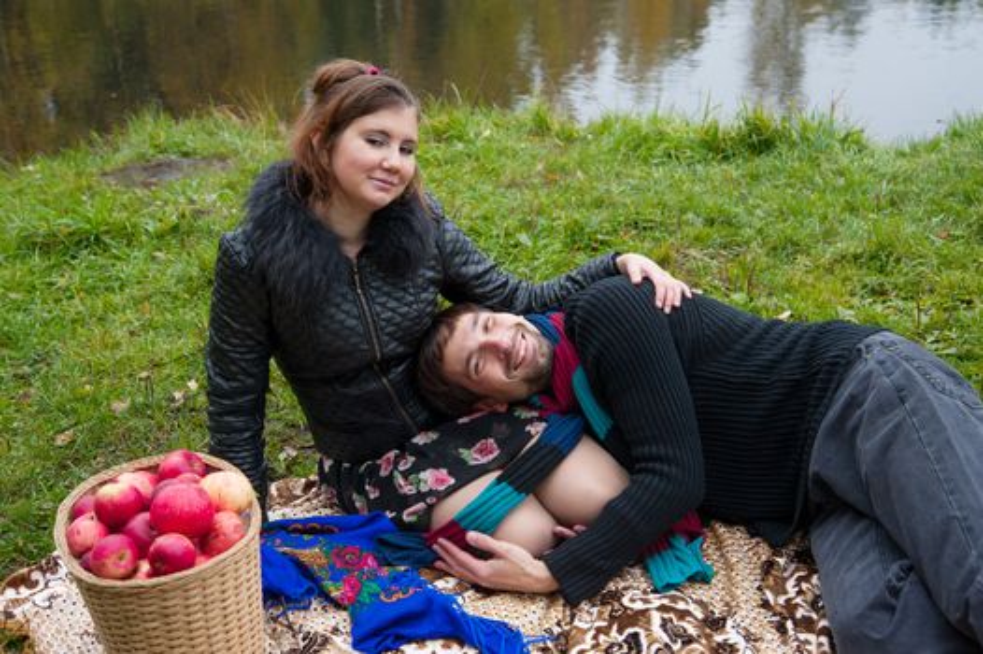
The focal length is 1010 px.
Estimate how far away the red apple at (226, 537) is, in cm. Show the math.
Edge pixels: (229, 511), (209, 557)
True span ≈ 11.8 cm
Span in pixels = √((229 - 209)² + (557 - 511)²) = 50 px
Distance from the camera = focal length · true span / span in pixels = 1010 · 11.8 / 50 = 238.4 cm
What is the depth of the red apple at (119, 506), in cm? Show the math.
Edge pixels: (93, 504), (144, 504)
True span ≈ 12.0 cm
Span in pixels = 144 - 93 = 51 px
Distance from the camera = focal length · true span / span in pixels = 1010 · 12.0 / 51 = 237.6 cm
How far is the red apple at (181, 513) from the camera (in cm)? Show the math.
Edge pixels: (148, 510), (215, 510)
True span ≈ 15.2 cm
Span in pixels = 215 - 148 = 67 px
Distance from the camera = focal length · true span / span in pixels = 1010 · 15.2 / 67 = 229.1 cm
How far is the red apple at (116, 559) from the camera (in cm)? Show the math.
Edge pixels: (87, 555), (139, 555)
True span ≈ 11.5 cm
Span in pixels = 139 - 87 = 52 px
Distance from the camera = focal length · true span / span in pixels = 1010 · 11.5 / 52 = 223.4 cm
